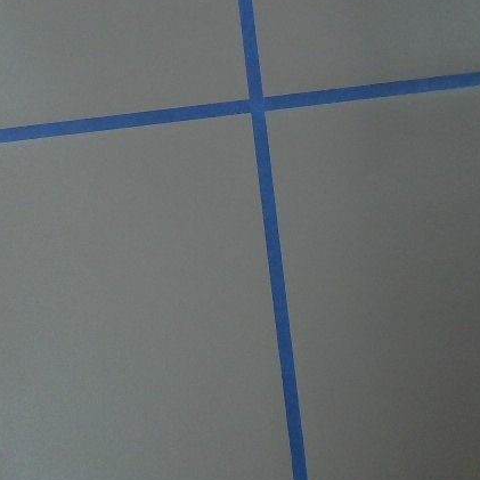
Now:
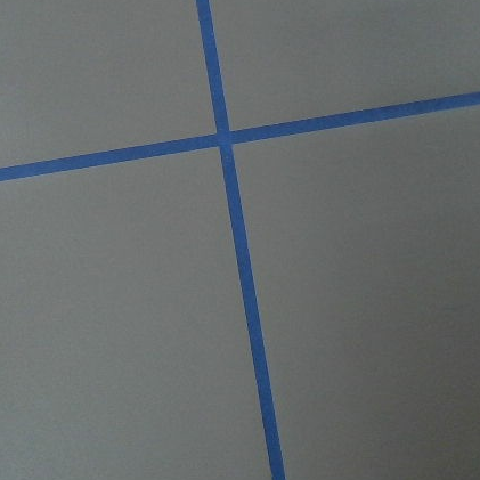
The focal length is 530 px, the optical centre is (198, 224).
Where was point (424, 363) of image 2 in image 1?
[456, 349]
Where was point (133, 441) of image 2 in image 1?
[149, 418]
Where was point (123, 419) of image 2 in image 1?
[139, 394]
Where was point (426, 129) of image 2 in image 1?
[472, 103]
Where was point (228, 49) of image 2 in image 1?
[265, 9]
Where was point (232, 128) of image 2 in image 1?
[265, 94]
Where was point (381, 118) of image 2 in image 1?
[424, 89]
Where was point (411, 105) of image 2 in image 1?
[456, 77]
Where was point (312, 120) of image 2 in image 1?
[352, 88]
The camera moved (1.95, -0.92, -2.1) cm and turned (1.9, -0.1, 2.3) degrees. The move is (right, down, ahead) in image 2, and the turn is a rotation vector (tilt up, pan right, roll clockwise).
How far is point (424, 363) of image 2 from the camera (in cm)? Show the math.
Same point in image 1: (456, 349)
Lens distortion: small
Without the rotation = (456, 349) rotated by (-1.9, 0.1, -2.3) degrees = (464, 357)
Shift in x = 464 - 424 = 40 px
Pixels from centre = 464 - 198 = 266 px
Depth = (focal length * move right - pixels from centre * move ahead) / shift = (530 * 1.95 - 266 * (-2.1)) / 40 = (1033.5 - (-558.6)) / 40 = 1592.1 / 40 = 39.8 cm
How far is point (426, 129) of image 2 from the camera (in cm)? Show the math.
Same point in image 1: (472, 103)
Lens distortion: small
Without the rotation = (472, 103) rotated by (-1.9, 0.1, -2.3) degrees = (466, 110)
Shift in x = 466 - 426 = 40 px
Pixels from centre = 466 - 198 = 268 px
Depth = (focal length * move right - pixels from centre * move ahead) / shift = (530 * 1.95 - 268 * (-2.1)) / 40 = (1033.5 - (-562.8)) / 40 = 1596.3 / 40 = 39.9 cm
